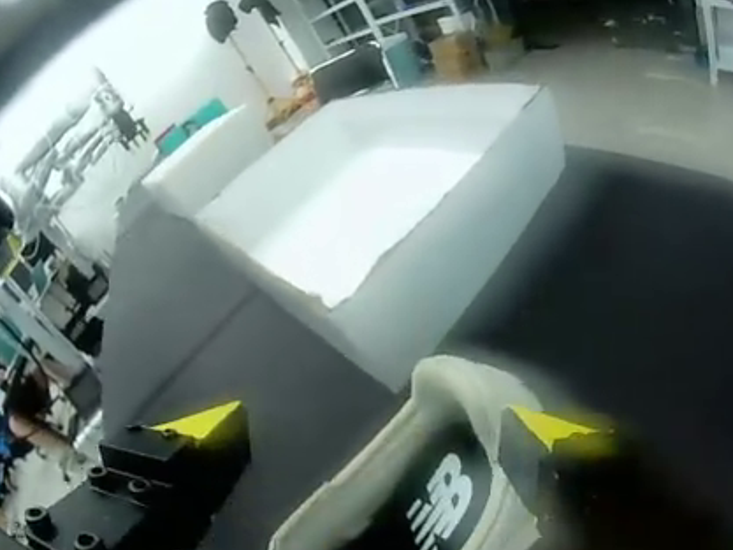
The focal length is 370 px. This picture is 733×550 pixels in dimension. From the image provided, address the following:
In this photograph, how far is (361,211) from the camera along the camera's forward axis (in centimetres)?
46.9

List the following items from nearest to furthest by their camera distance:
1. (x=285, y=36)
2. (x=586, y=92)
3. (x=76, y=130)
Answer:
(x=76, y=130)
(x=586, y=92)
(x=285, y=36)

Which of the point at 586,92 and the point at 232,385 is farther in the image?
the point at 586,92

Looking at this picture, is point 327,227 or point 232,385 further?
point 327,227

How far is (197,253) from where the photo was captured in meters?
0.676

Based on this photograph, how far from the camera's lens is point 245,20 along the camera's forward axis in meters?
3.499

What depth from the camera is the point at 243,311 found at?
0.450 metres

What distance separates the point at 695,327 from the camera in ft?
0.576

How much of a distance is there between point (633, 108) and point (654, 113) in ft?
0.448

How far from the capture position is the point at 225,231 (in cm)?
52.5

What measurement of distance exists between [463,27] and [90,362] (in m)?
3.486

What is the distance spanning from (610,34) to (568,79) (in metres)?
1.158

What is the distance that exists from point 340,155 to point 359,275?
0.299 metres

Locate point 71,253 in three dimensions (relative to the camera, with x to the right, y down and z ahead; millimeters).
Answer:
(-2734, -187, 2632)

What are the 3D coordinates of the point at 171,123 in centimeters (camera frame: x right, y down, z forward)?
(-218.1, -166.7, 347.6)

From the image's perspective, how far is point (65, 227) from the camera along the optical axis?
2930 millimetres

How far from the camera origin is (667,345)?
18.2 centimetres

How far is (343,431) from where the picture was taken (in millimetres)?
267

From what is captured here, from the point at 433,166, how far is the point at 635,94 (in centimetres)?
207.6

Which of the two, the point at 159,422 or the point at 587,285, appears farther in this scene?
the point at 159,422

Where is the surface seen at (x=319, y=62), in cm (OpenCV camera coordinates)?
(-62.6, -271.1, 416.8)

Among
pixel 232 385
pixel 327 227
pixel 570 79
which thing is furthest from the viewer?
pixel 570 79

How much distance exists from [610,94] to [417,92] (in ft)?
6.789
